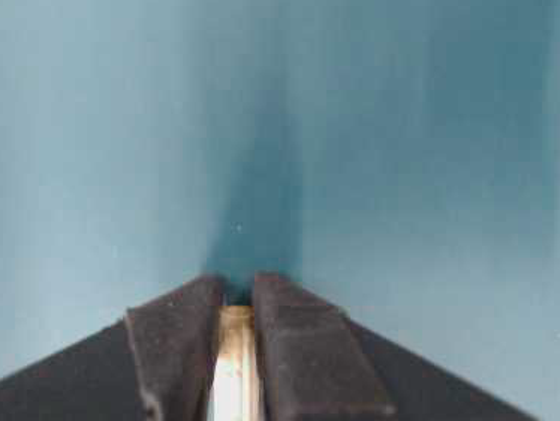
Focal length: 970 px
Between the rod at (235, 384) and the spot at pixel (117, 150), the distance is 4 centimeters.
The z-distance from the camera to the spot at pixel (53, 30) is 16 centimeters.
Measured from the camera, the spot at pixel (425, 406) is 9 centimeters away.
